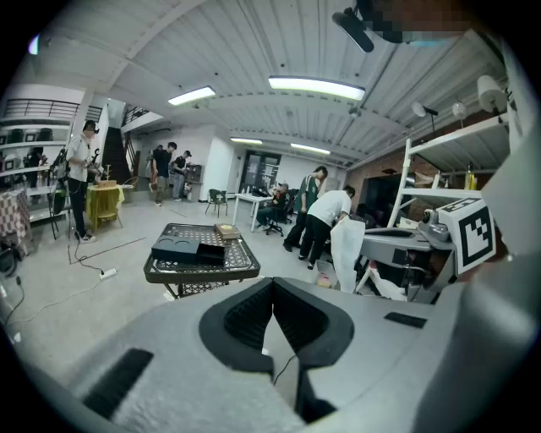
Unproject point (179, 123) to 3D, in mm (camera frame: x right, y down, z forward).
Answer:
(-3501, -3520, 3636)

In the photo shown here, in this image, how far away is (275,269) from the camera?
70.69 inches

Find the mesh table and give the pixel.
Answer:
[204,271]

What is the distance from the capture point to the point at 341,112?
1787mm

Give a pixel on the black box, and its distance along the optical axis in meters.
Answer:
[188,249], 0.582 meters

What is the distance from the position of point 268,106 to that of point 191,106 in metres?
2.021

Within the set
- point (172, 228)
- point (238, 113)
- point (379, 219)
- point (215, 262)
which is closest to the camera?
point (215, 262)

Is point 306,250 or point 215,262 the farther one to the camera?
point 306,250

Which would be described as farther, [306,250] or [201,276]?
[306,250]

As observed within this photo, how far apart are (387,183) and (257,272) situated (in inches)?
74.85

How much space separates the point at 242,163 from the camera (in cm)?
545.5

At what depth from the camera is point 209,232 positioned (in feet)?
3.216

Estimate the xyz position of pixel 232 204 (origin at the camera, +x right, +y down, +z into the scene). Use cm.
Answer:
(-154.5, -45.0, 492.0)

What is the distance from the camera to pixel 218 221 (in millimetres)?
3009

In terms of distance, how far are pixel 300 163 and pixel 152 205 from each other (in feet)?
17.232

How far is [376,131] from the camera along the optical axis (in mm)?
2002

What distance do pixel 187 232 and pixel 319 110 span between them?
9.343 feet

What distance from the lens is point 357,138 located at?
2661 mm

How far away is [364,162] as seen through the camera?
3.086m
